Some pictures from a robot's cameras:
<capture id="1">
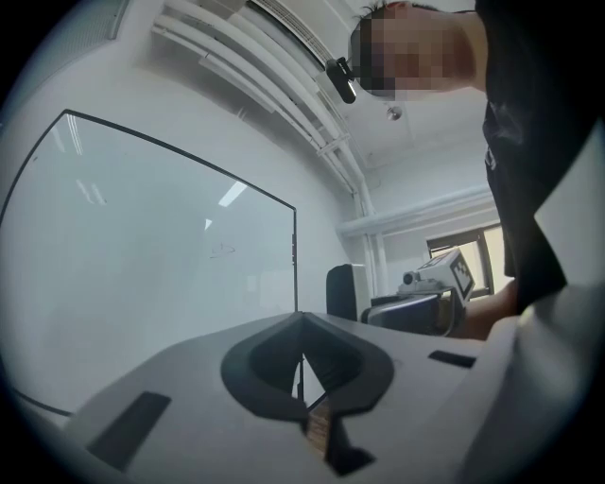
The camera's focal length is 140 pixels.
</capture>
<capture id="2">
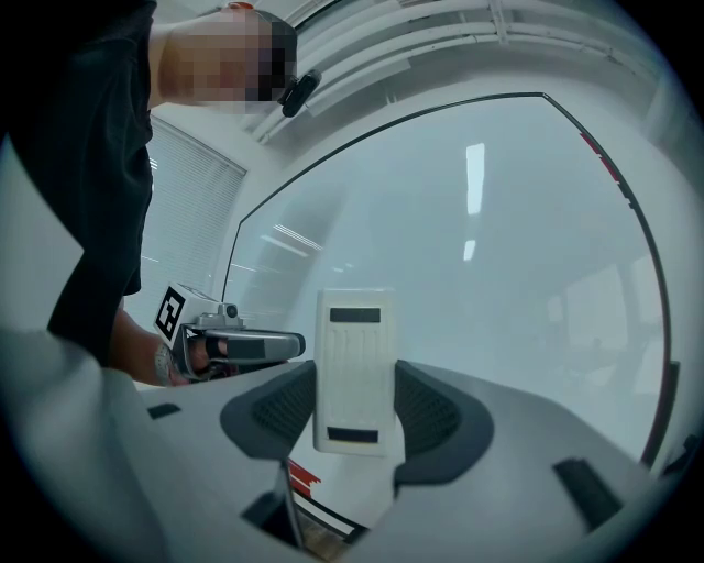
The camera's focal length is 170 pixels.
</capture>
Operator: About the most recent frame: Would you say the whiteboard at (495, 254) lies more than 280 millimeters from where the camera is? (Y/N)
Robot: N
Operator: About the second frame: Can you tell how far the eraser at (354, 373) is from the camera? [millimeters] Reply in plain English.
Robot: 91 millimeters.
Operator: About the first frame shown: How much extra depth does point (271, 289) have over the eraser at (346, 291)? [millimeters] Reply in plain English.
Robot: Approximately 452 millimeters.
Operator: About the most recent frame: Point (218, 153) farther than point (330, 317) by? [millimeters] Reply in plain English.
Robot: 741 millimeters.
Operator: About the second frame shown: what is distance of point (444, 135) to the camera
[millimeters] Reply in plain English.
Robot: Looks like 236 millimeters.
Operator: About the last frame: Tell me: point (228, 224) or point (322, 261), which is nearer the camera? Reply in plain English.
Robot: Point (322, 261) is nearer.
